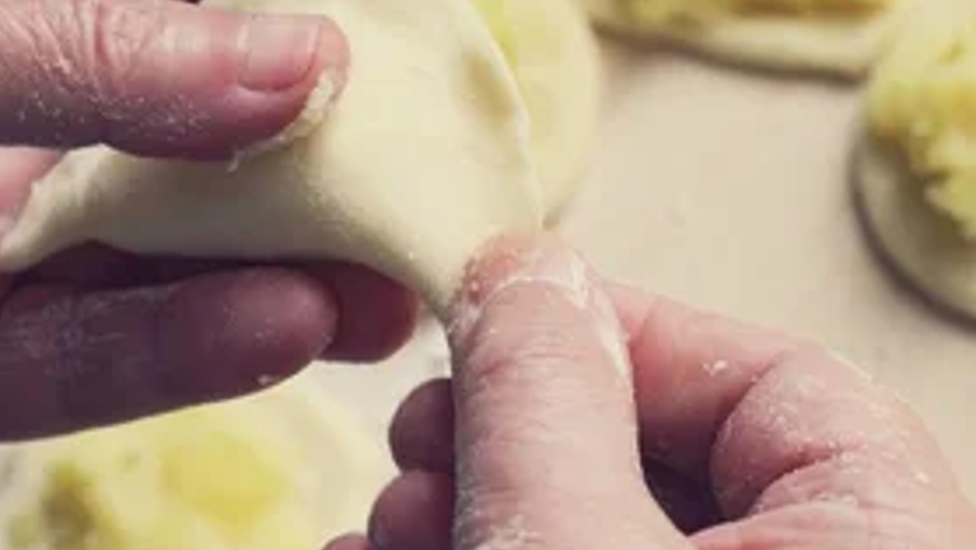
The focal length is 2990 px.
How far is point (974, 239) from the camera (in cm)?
48.6
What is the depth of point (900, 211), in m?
0.50
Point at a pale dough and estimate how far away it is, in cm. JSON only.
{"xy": [344, 155], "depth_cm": 37.8}
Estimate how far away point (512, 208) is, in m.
0.38
